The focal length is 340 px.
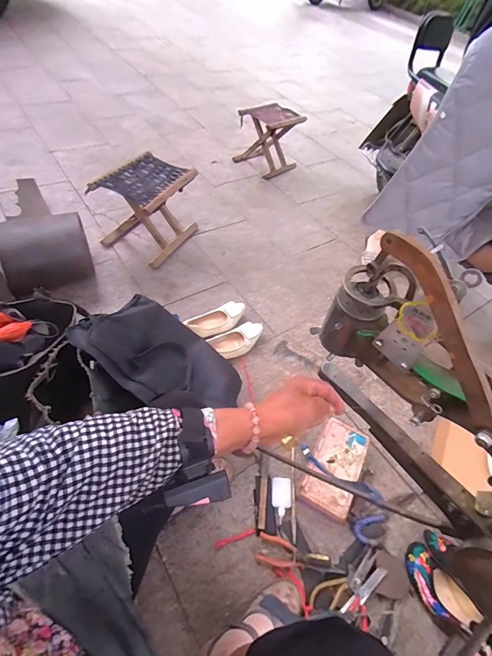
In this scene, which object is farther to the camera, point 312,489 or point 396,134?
point 396,134

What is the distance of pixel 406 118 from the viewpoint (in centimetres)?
130.8

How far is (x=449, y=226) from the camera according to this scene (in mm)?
1070

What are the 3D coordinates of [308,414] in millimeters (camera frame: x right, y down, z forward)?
(70, 96, 379)

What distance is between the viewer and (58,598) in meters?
0.335

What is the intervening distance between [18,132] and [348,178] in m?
2.035

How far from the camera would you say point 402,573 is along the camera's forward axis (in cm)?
72.0

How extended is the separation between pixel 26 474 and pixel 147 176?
1144 millimetres

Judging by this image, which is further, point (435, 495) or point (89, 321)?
point (89, 321)

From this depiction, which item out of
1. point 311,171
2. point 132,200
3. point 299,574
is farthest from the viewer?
point 311,171

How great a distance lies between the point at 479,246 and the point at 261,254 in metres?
0.722

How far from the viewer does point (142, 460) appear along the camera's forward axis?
32.2 centimetres

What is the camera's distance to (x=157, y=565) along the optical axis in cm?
69.5

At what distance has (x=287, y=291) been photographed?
1.203 meters

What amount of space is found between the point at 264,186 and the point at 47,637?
5.188ft

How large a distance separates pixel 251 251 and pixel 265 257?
59 mm

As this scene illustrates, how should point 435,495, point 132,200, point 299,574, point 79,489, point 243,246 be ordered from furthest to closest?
point 243,246, point 132,200, point 299,574, point 435,495, point 79,489

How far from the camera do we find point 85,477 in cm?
29.6

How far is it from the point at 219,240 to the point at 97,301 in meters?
0.510

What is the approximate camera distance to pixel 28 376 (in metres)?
0.697

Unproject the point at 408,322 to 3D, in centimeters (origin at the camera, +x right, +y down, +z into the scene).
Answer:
(16.1, -0.6, 34.0)

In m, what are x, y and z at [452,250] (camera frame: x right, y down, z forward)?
(0.692, -0.258, 1.145)

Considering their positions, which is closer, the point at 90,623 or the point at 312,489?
the point at 90,623
